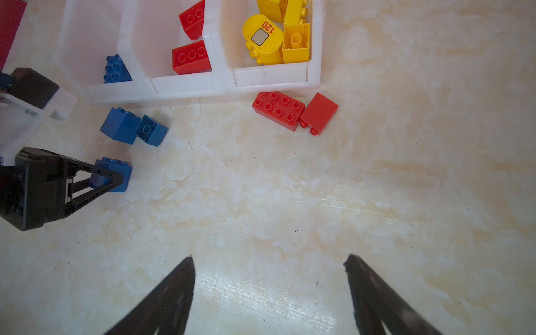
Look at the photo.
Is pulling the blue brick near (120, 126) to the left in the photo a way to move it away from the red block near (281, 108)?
Yes.
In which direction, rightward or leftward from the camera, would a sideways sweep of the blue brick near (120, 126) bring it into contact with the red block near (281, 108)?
Rightward.
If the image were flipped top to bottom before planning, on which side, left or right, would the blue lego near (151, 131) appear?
Left.
